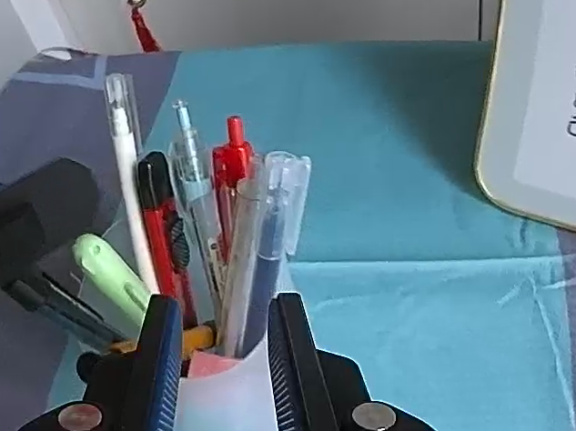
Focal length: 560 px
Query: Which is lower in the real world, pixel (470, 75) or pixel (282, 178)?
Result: Pixel (470, 75)
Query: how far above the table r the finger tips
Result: Approximately 12 centimetres
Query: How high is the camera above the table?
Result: Approximately 24 centimetres
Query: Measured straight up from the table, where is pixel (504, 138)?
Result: Approximately 4 centimetres
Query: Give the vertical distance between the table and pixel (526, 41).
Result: Approximately 8 centimetres
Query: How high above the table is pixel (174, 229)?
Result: Approximately 9 centimetres
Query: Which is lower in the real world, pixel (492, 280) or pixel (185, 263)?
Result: Pixel (492, 280)
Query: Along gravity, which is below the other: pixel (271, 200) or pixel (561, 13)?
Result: Pixel (561, 13)
